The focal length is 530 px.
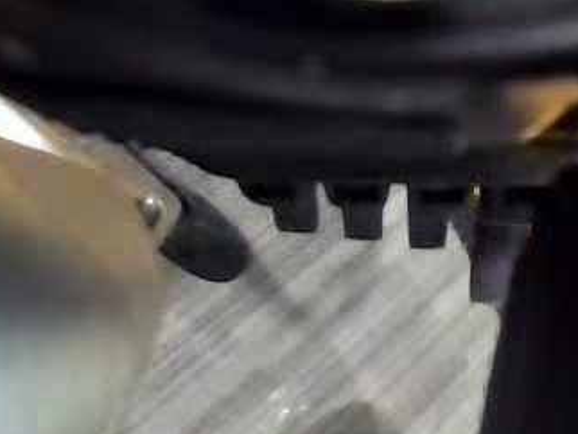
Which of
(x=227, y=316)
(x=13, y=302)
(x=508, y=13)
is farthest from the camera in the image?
(x=227, y=316)

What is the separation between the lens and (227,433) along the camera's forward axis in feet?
2.231

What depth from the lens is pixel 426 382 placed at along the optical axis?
0.767 metres

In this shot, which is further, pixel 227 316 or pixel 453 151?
pixel 227 316

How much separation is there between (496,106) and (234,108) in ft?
0.090

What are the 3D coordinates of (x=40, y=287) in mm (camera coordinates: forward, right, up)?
(126, -51, -16)

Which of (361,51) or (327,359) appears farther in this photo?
(327,359)

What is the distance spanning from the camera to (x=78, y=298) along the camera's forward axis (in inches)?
5.47

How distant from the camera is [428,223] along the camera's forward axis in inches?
4.76

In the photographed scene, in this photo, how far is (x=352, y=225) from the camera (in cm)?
13.8

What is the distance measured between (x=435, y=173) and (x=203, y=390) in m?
0.643

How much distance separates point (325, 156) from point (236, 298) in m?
0.600

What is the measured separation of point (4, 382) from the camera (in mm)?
113

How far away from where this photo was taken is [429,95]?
0.175 feet

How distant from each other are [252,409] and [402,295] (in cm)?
24.8

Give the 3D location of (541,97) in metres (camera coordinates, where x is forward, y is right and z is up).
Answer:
(0.051, 0.025, 0.012)

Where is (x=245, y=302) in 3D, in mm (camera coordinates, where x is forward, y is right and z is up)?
(659, -51, -104)

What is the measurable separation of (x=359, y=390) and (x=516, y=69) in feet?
2.403

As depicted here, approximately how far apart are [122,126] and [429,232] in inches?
3.20

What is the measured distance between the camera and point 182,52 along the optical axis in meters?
0.055

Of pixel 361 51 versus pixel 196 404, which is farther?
pixel 196 404

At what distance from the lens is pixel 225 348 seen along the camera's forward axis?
662 millimetres

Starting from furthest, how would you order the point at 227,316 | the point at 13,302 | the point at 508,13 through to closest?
the point at 227,316 → the point at 13,302 → the point at 508,13
